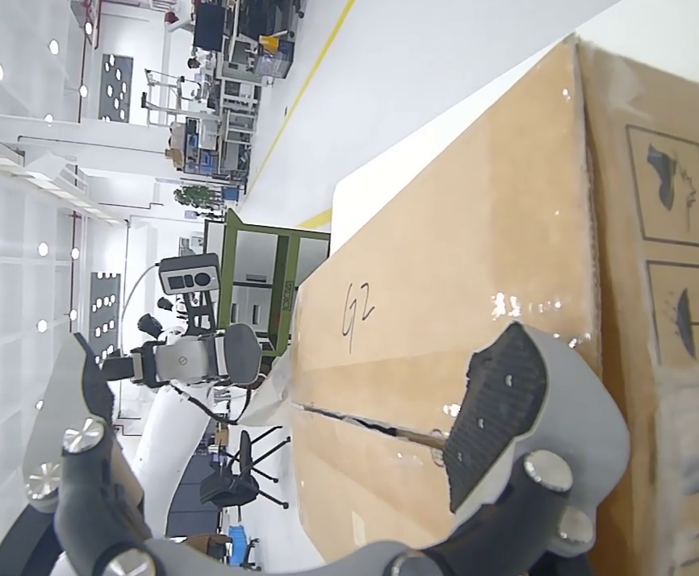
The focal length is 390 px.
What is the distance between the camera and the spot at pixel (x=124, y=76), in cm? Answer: 566.6 centimeters.
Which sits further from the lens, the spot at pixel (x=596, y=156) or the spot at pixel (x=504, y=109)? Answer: The spot at pixel (x=504, y=109) is the farther one.
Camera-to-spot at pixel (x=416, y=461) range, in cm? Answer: Close to 16.5 centimeters.
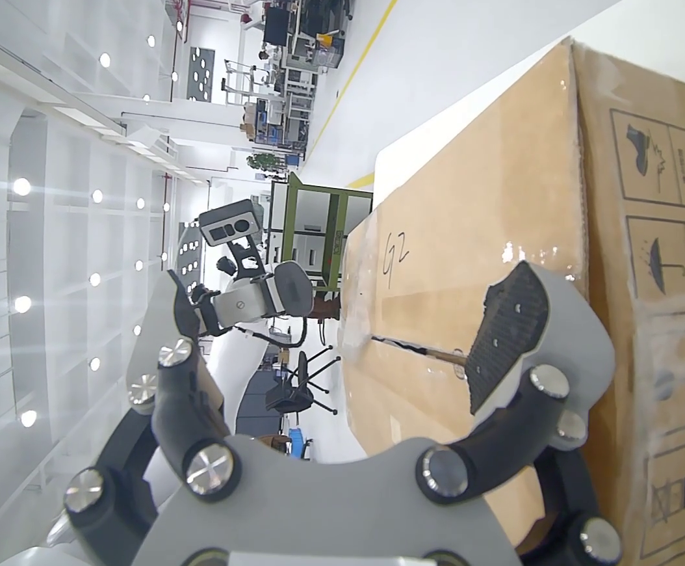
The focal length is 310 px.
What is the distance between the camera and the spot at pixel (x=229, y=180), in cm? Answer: 595.0 centimeters.
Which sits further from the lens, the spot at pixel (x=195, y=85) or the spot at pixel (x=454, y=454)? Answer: The spot at pixel (x=195, y=85) is the farther one.
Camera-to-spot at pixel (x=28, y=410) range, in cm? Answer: Close to 378.3 centimeters.
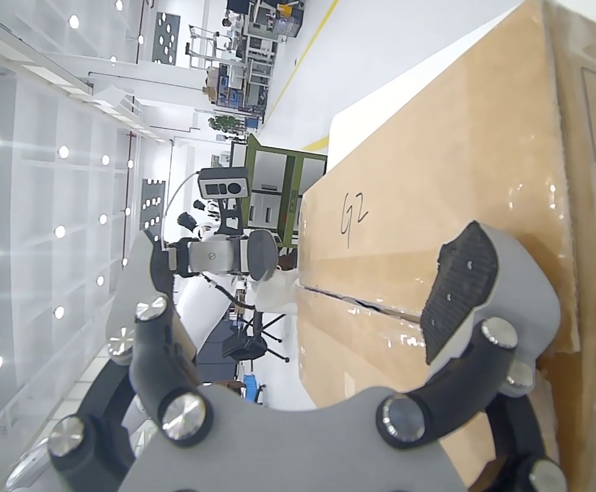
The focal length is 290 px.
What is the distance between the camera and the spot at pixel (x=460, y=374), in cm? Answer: 6.5 centimeters.
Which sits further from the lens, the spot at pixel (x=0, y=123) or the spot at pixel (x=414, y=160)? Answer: The spot at pixel (x=0, y=123) is the farther one.
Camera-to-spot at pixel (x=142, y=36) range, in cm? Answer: Close to 548.6 centimeters.
